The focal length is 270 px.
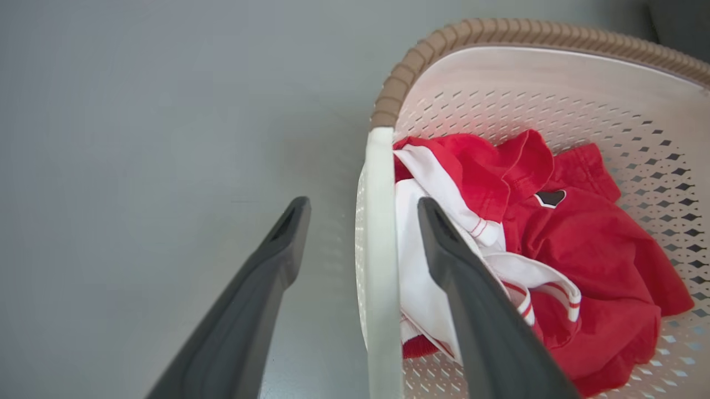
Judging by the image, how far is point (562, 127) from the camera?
0.201m

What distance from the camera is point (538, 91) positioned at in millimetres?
166

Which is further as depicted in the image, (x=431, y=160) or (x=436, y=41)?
(x=431, y=160)

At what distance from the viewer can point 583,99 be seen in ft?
0.571

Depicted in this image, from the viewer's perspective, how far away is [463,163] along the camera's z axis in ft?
0.627

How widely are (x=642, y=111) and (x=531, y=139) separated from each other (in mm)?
76

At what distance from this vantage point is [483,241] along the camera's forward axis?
17.7 cm

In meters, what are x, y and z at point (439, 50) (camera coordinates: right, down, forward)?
(0.036, -0.059, 0.112)

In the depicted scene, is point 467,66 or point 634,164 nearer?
point 467,66

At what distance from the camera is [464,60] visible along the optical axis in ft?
0.420

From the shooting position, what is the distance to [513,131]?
204 mm

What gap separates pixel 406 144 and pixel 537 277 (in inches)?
4.49

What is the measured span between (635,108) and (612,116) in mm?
13

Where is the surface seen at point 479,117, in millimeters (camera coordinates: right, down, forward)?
(87, -51, 187)

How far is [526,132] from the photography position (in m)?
0.193

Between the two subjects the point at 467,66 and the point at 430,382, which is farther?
the point at 430,382

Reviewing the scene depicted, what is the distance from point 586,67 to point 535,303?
0.464ft

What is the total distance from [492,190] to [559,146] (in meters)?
0.091

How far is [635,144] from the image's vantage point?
19.8cm

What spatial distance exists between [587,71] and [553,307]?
13.9cm

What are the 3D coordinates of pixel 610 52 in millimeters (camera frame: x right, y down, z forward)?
(138, -74, 138)
